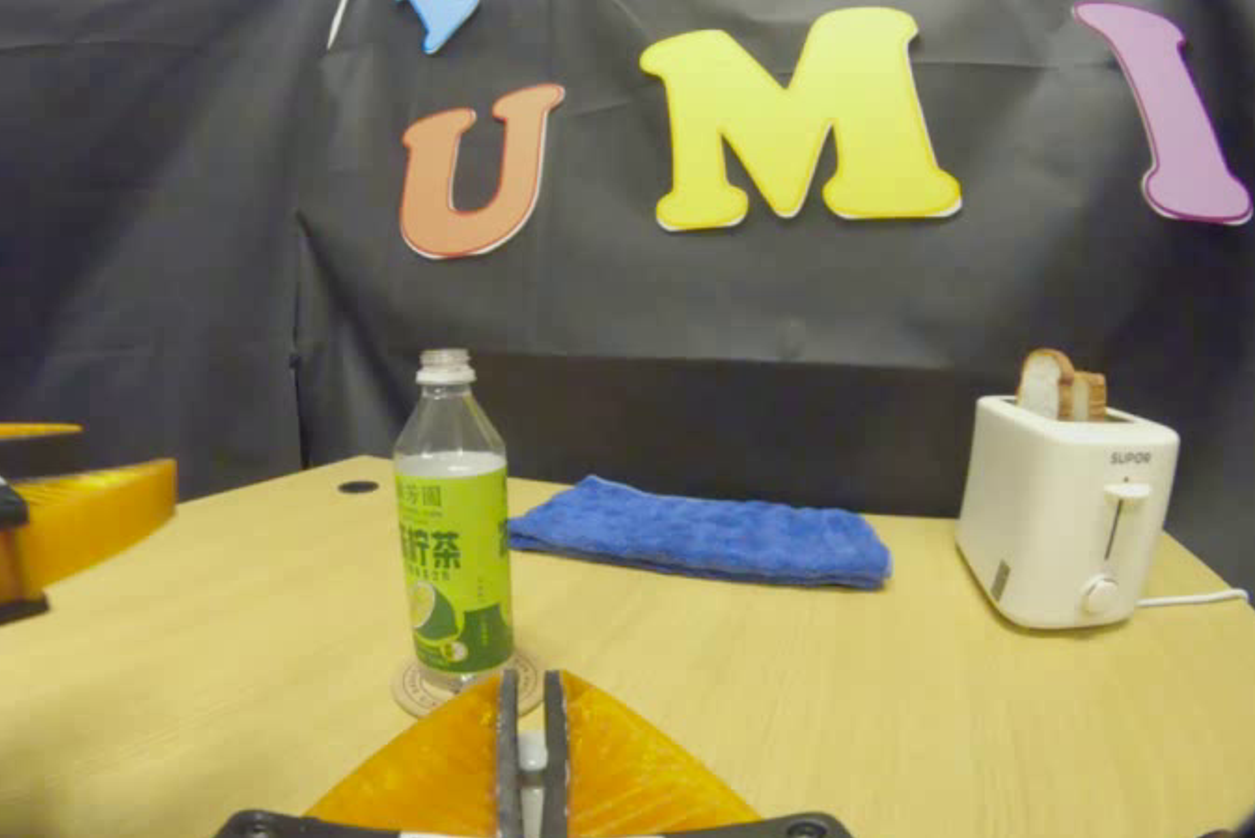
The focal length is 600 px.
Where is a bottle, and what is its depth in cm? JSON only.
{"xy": [450, 445], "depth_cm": 28.1}
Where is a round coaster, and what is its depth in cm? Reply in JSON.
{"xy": [416, 693], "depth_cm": 31.0}
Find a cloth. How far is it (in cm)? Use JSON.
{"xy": [715, 538], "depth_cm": 51.3}
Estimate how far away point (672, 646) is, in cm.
36.9
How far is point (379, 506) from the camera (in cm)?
68.0
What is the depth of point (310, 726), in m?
0.273
